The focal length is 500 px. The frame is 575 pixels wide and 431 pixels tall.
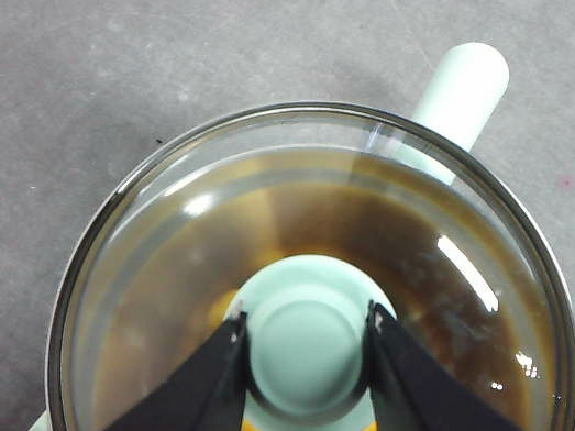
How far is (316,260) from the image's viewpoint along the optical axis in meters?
0.126

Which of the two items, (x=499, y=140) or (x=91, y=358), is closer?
(x=91, y=358)

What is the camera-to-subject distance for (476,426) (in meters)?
0.074

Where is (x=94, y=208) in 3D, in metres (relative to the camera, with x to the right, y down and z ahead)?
(-0.126, -0.005, 0.333)

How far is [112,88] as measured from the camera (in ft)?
1.189

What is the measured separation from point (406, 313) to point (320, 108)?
7.5cm

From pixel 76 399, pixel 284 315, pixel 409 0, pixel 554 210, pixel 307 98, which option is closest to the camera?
pixel 284 315

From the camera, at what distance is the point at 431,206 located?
167mm

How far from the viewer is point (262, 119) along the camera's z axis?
0.172 metres

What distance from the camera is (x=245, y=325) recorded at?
4.46 inches

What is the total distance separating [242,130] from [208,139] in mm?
12

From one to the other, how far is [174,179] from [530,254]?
0.120 meters

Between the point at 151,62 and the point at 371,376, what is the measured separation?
1.047 feet

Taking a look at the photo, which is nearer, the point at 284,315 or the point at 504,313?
the point at 284,315

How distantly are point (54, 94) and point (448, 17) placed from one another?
293 mm

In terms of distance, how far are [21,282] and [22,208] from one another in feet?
0.163

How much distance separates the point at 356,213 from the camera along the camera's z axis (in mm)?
169

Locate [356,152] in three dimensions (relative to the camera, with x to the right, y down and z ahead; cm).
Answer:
(2.4, -2.2, 17.2)

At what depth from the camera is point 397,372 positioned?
90 millimetres

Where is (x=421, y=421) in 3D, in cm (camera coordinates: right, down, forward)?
(2.1, 3.2, 7.8)

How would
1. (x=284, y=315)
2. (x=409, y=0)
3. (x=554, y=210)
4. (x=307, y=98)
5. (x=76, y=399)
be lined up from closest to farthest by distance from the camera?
(x=284, y=315), (x=76, y=399), (x=554, y=210), (x=307, y=98), (x=409, y=0)

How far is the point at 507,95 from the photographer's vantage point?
0.344 meters

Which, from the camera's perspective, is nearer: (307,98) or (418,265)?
(418,265)
